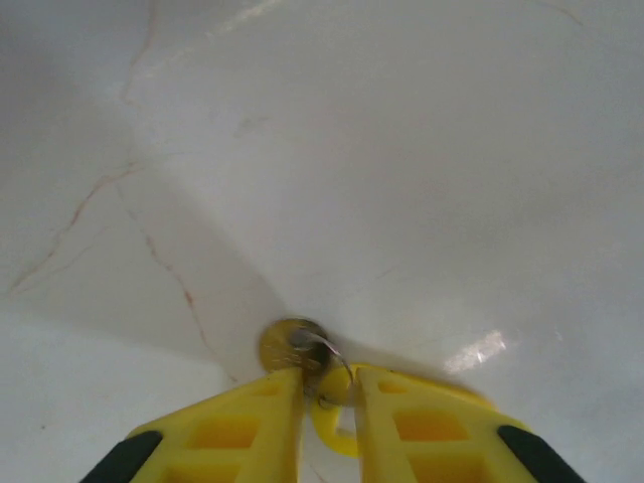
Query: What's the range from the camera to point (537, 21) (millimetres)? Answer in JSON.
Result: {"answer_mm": 90}
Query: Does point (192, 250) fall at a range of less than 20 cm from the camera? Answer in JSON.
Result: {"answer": true}
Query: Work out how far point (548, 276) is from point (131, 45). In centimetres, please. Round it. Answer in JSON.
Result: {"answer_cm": 11}
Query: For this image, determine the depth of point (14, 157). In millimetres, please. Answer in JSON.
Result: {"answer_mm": 96}
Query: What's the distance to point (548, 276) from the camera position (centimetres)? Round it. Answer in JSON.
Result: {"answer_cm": 9}
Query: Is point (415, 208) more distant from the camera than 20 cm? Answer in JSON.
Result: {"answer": false}
